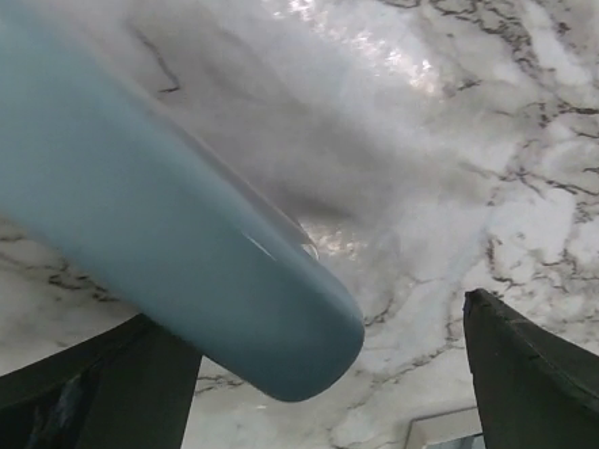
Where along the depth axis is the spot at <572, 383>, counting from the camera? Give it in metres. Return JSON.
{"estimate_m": 0.077}

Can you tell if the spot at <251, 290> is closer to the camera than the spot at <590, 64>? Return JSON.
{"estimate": true}

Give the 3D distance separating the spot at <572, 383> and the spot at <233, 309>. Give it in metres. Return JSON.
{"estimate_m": 0.062}

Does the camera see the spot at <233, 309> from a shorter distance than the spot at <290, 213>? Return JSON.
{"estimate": true}

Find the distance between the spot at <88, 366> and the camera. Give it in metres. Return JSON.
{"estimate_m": 0.093}

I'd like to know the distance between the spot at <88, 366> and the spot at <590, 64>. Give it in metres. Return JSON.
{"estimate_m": 0.168}

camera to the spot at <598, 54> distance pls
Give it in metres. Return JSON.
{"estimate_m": 0.165}

